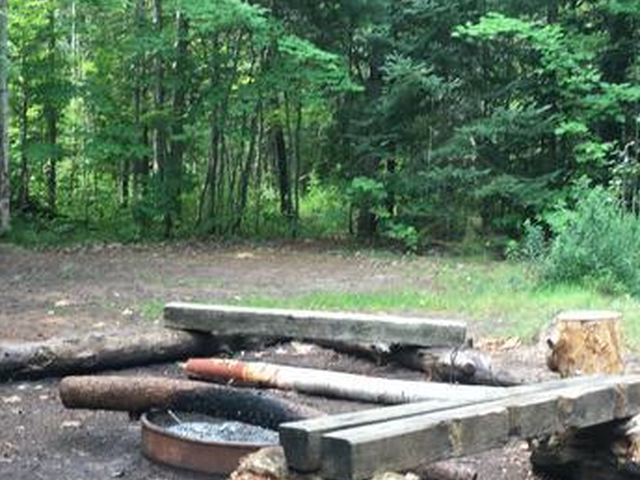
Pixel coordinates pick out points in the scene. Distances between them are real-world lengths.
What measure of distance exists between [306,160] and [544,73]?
5807 mm

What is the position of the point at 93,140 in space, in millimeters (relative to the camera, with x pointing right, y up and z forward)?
(-4716, 2072, 18312)

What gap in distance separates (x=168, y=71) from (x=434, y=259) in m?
6.96

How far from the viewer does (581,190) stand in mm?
15782

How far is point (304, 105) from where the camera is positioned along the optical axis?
1926 centimetres

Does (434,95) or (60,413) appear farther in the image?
(434,95)

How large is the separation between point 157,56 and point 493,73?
7033mm

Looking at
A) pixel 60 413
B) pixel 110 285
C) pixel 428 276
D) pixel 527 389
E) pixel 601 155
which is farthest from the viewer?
pixel 601 155

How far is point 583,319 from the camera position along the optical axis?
6.32m

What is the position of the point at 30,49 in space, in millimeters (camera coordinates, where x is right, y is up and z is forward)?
(-6000, 3944, 18254)

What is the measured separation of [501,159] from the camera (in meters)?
18.5

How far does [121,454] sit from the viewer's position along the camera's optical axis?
5.02 metres

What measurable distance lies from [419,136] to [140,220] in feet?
19.8

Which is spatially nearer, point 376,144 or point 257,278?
point 257,278

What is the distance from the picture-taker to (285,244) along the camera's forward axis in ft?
60.0

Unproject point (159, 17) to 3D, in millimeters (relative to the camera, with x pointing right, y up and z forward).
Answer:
(-3370, 4587, 18657)

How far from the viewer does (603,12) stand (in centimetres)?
1888

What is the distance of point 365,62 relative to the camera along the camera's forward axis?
64.2 ft

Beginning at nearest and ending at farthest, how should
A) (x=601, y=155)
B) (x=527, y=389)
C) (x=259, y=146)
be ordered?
(x=527, y=389) → (x=601, y=155) → (x=259, y=146)

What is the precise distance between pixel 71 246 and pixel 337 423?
44.1 feet

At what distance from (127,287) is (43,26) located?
9429 mm

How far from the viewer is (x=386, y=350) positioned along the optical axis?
725cm
